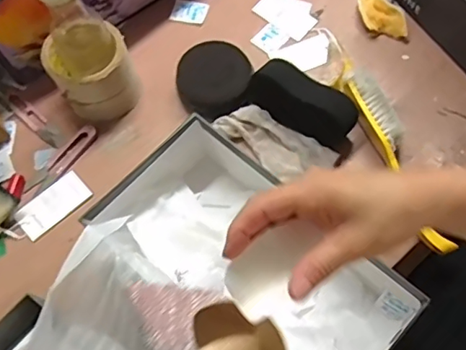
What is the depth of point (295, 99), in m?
0.588
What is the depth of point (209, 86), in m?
0.622
